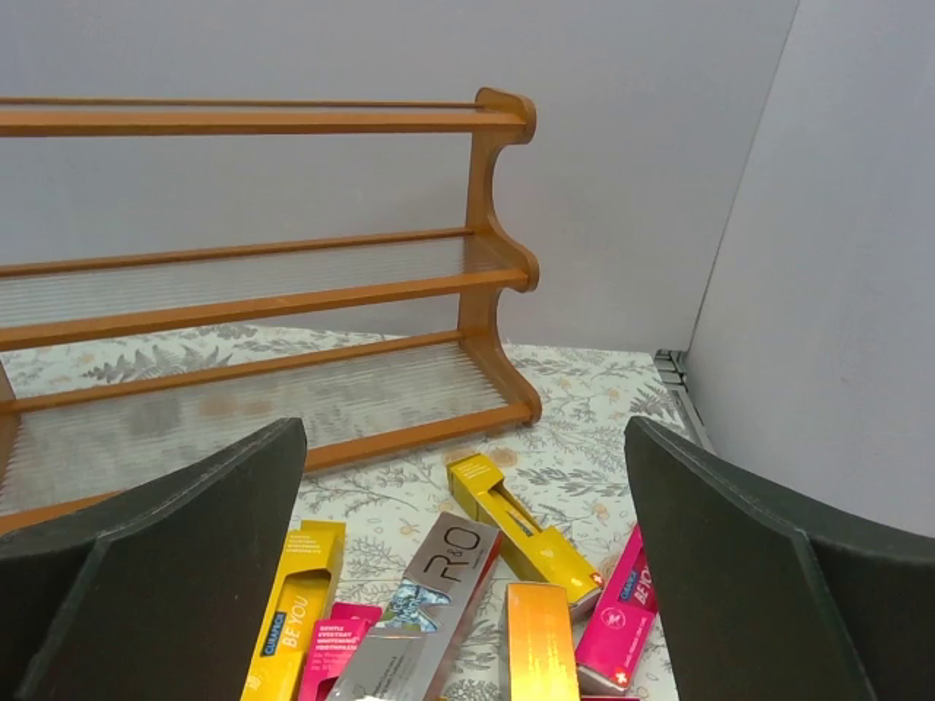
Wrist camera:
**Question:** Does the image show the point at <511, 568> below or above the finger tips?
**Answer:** below

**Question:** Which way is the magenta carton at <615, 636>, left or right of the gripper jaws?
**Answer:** right

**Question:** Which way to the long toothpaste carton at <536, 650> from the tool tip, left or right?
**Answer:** right

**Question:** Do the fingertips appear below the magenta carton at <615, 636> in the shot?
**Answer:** no

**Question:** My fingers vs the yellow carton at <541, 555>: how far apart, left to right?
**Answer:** 2.2 in right

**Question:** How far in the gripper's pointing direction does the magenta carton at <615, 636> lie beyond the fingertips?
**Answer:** around 0.7 in

